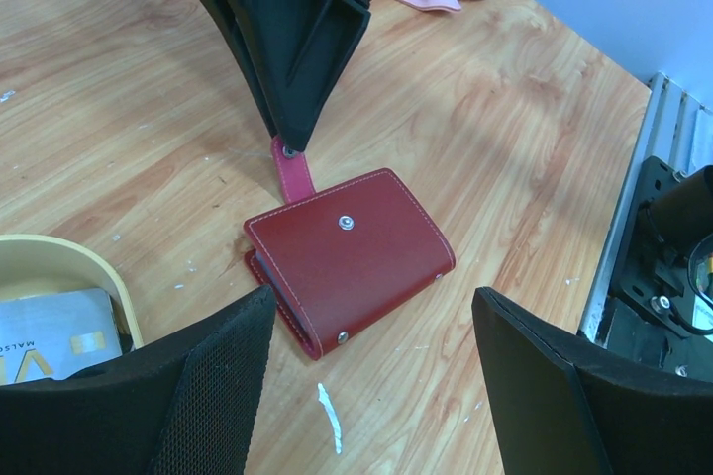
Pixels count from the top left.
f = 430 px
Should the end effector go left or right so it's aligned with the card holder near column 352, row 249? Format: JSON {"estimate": "left"}
